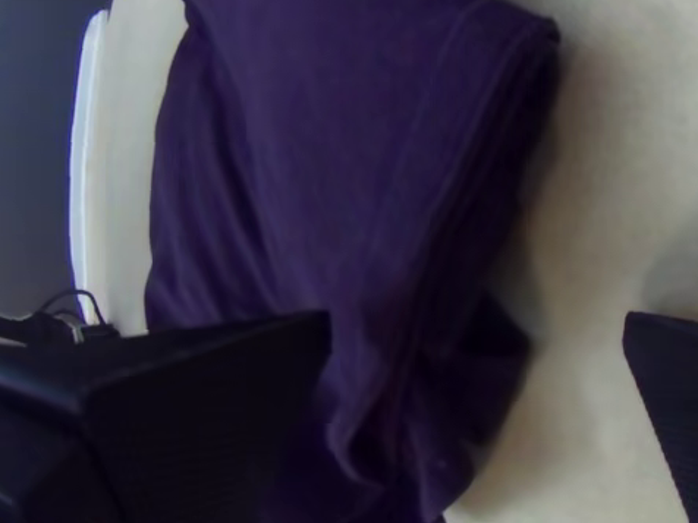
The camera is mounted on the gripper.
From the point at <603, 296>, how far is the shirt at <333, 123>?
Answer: 8.4 centimeters
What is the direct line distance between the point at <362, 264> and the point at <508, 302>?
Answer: 4.3 centimeters
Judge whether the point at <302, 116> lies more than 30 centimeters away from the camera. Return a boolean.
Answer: false
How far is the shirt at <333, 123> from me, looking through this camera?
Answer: 13.4 centimeters
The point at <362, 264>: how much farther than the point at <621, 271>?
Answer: 2.0 centimeters
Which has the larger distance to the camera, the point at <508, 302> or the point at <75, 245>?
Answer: the point at <75, 245>
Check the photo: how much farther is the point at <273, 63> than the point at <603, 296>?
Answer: 4.0 centimeters
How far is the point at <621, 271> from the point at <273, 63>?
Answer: 12.2 centimeters
